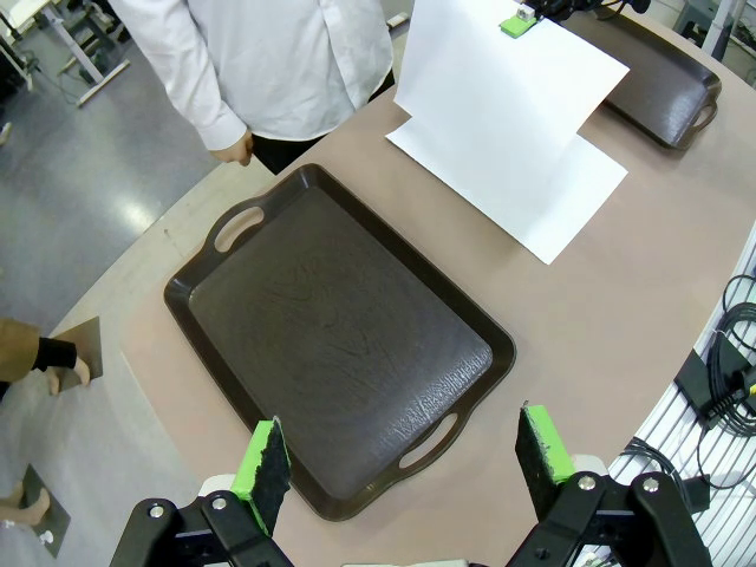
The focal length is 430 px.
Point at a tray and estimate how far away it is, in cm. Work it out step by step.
Pixel: (321, 324)
Edges: (244, 422), (416, 250)
Size in pixels = √((416 - 244)² + (422 - 250)²) = 243 px
Actual size ≈ 29.2 cm
Depth = focal length · actual size / size in pixels = 430 · 29.2 / 243 = 51.7 cm
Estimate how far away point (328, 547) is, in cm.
42.6
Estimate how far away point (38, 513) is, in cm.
125.5
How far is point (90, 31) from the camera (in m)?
2.524
